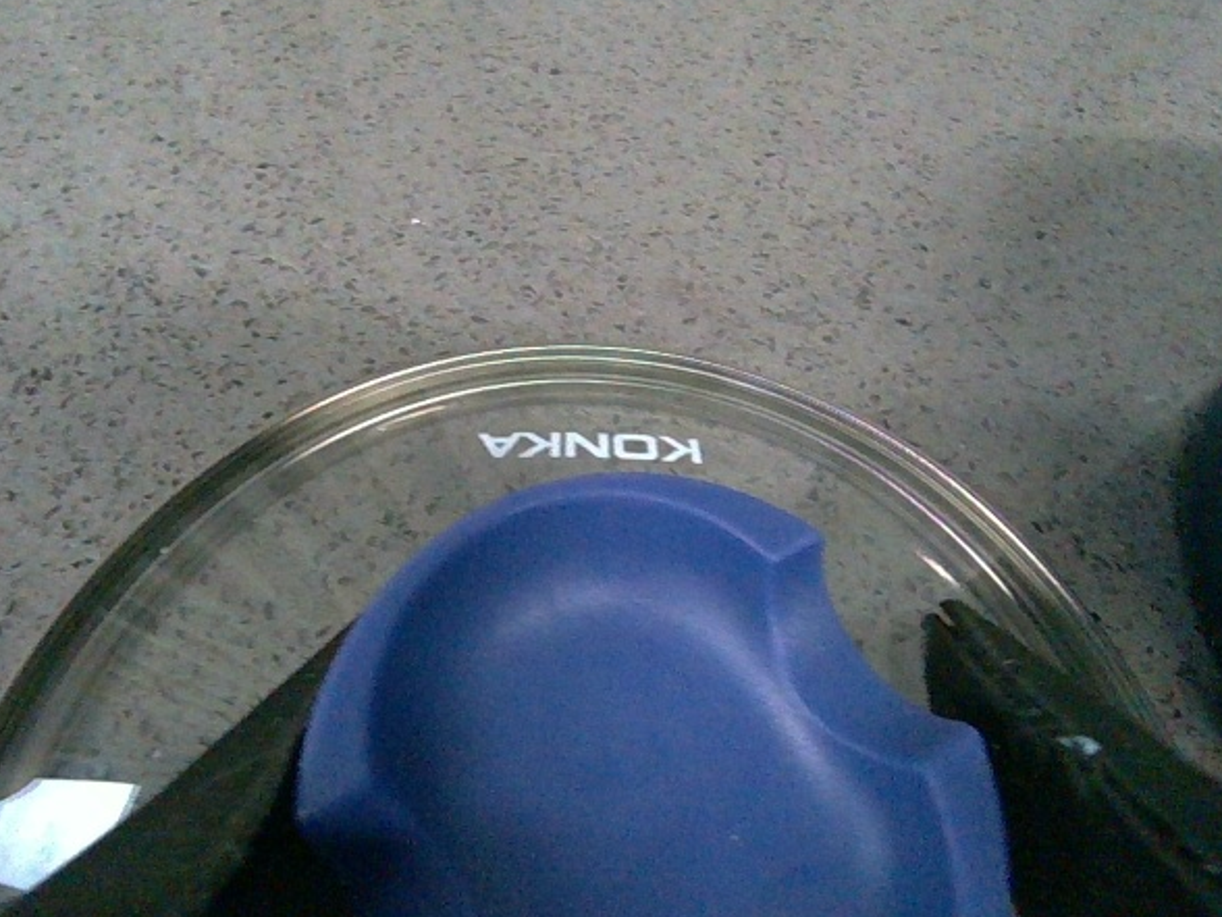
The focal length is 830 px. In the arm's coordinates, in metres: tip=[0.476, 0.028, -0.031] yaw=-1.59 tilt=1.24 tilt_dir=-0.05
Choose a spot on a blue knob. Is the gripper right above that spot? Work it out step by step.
Blue knob: pixel (607, 718)
Spot straight below the gripper: (657, 626)
Error right in the image ≈ -0.009 m
Error up in the image ≈ -0.018 m
Image right, in the arm's axes = (cos(yaw), sin(yaw)) = (cos(-1.59), sin(-1.59)) = (-0.019, -1.000)
Image up, in the arm's axes = (-sin(yaw), cos(yaw)) = (1.000, -0.019)
Move = error right × image right + error up × image up = -0.009 × (-0.019, -1.000) + (-0.018) × (1.000, -0.019) = (-0.018, 0.009) m
Target = tip + move = (0.476, 0.028) + (-0.018, 0.009) = (0.458, 0.037) m
Length of the move = √((-0.018)² + 0.009²) = 0.02012 m
Lined up (within 0.02 m)? 0.02012 ≥ 0.02, so no
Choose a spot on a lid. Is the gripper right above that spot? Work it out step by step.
Lid: pixel (283, 541)
Spot straight below the gripper: (657, 626)
Error right in the image ≈ -0.056 m
Error up in the image ≈ 0.026 m
Image right, in the arm's axes = (cos(yaw), sin(yaw)) = (cos(-1.59), sin(-1.59)) = (-0.019, -1.000)
Image up, in the arm's axes = (-sin(yaw), cos(yaw)) = (1.000, -0.019)
Move = error right × image right + error up × image up = -0.056 × (-0.019, -1.000) + 0.026 × (1.000, -0.019) = (0.027, 0.056) m
Target = tip + move = (0.476, 0.028) + (0.027, 0.056) = (0.503, 0.084) m
Length of the move = √(0.027² + 0.056²) = 0.062 m
Lined up (within 0.02 m)? 0.062 ≥ 0.02, so no
